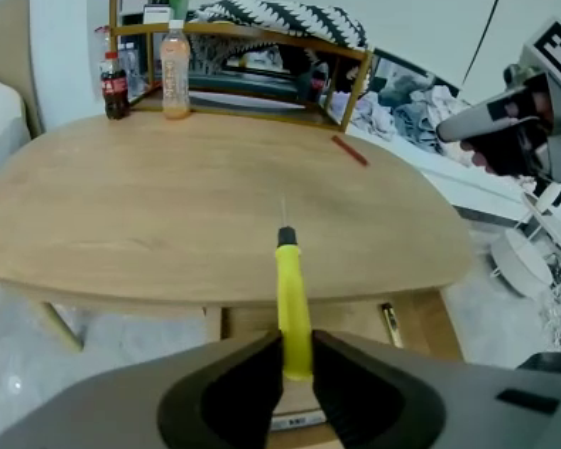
[request] quick check: the screwdriver near 294,291 or the open drawer near 344,324 closer to cam?
[reply] Closer: the screwdriver
[request] Guess how far pixel 399,201 is from the lens.
[reply] It's roughly 371 millimeters from the lens.
[request] I need to know: is pixel 360,252 over 640 millimeters from the camera?
[reply] No
[request] Is pixel 344,80 more in the foreground than pixel 367,294?
[reply] No
[request] Depth reading at the table near 128,222?
[reply] That's 234 millimeters.
[request] Depth estimate for pixel 233,367, please.
[reply] 66 millimeters.
